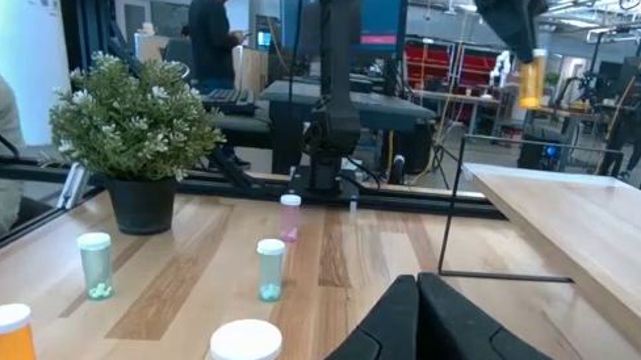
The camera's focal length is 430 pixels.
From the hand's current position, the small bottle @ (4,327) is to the left.
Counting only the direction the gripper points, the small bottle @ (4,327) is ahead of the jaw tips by 0.133 meters.
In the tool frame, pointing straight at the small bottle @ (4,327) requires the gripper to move down.
